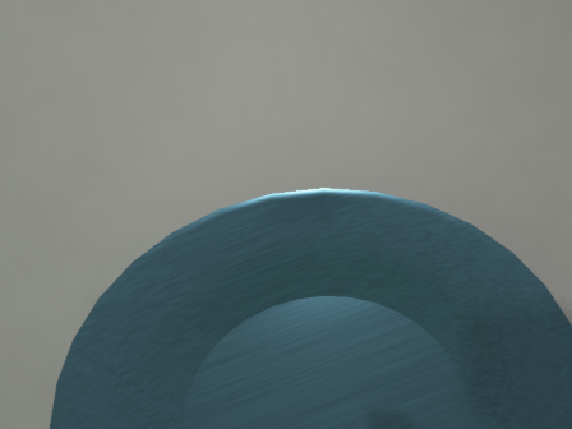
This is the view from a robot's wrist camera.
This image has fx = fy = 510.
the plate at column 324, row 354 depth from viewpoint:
21.4 centimetres
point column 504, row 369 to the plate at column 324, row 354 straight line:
7.6 centimetres
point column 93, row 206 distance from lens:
21.2 centimetres
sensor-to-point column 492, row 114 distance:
19.8 centimetres
